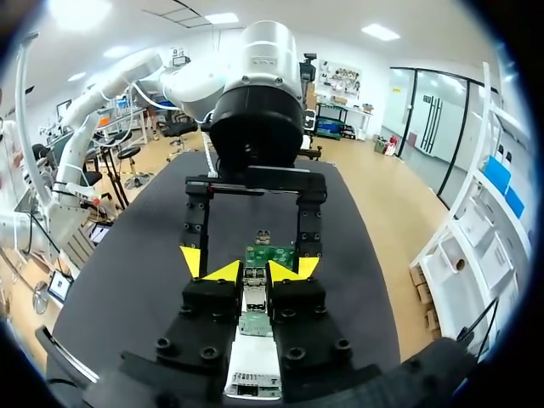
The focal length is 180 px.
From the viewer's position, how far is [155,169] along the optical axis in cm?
223.6

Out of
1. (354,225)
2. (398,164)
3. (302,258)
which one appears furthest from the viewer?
(398,164)

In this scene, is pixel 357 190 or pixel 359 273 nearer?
pixel 359 273

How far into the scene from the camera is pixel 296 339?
0.051 m

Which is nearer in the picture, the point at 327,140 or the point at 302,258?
the point at 302,258

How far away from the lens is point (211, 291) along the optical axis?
0.074m

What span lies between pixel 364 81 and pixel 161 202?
4.640 m

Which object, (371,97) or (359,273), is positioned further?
(371,97)

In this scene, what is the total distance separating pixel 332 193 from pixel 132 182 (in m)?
2.424

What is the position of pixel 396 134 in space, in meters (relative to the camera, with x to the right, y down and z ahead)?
(3.261, -1.528, 3.207)

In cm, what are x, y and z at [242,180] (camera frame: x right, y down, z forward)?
(-1.7, -1.6, 16.4)

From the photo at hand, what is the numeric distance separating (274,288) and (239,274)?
0.093ft

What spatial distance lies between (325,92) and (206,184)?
425.5 cm

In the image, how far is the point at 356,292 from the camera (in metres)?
0.271

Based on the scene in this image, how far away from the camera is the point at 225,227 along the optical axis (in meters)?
0.404

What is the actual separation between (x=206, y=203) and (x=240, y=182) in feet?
0.127

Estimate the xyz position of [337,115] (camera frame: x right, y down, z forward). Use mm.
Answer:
(1787, -1931, 3583)

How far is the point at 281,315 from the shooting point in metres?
0.066

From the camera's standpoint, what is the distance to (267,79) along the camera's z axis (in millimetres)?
140

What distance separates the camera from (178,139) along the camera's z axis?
289.9 centimetres

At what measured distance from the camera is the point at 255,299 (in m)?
0.126

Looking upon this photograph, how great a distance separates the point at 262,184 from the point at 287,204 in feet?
1.083

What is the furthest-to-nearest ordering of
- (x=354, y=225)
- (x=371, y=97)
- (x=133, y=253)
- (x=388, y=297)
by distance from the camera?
1. (x=371, y=97)
2. (x=354, y=225)
3. (x=133, y=253)
4. (x=388, y=297)
